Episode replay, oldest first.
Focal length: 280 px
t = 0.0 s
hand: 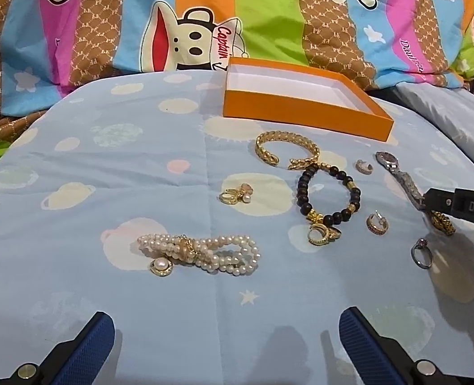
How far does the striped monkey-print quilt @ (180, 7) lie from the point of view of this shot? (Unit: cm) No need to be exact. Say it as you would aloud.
Forty-six centimetres.
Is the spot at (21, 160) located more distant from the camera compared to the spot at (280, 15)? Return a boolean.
False
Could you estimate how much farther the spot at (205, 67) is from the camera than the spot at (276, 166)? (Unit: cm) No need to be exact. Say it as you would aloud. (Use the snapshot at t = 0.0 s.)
Twenty-six centimetres.
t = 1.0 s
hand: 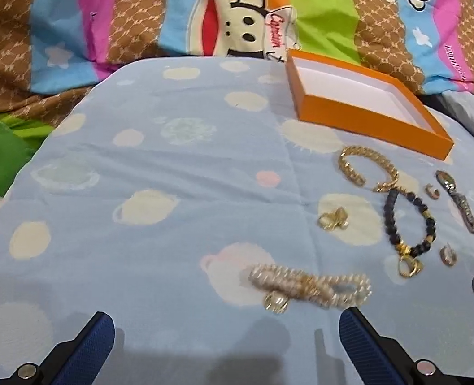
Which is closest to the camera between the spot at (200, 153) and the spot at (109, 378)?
The spot at (109, 378).
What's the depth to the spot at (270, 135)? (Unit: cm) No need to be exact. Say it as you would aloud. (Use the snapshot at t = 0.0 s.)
Twenty-seven centimetres.
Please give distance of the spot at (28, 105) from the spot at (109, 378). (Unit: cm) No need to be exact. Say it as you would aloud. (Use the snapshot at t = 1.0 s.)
Fifty-one centimetres.
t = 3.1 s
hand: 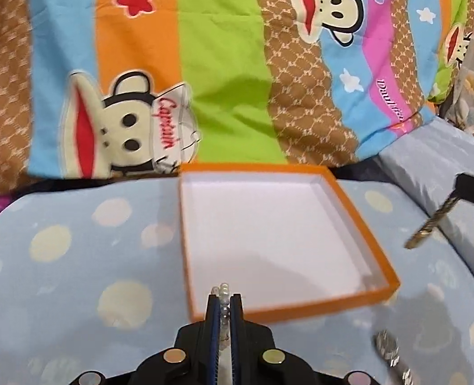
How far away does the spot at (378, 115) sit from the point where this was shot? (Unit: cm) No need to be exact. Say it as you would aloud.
Fifty-two centimetres.
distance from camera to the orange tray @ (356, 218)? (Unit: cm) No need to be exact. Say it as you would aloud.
Thirty-one centimetres.
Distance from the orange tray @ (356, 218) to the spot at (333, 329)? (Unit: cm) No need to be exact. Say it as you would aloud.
Fourteen centimetres.
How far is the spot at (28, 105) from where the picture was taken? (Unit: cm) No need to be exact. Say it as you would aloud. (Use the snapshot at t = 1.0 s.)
Thirty-nine centimetres.
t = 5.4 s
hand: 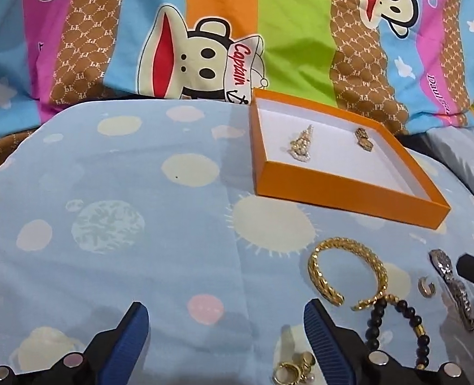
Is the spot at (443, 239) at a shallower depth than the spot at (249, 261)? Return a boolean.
False
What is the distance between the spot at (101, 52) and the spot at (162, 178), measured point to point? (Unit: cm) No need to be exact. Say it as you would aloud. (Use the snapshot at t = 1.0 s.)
Forty-three centimetres.
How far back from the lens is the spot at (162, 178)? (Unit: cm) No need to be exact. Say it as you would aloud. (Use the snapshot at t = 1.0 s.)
Twenty centimetres.
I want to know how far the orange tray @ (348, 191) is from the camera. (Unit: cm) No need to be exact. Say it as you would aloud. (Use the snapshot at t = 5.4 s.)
Twenty-two centimetres.
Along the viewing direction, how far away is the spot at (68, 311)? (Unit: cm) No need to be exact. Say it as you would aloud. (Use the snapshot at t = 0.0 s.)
Twelve centimetres.
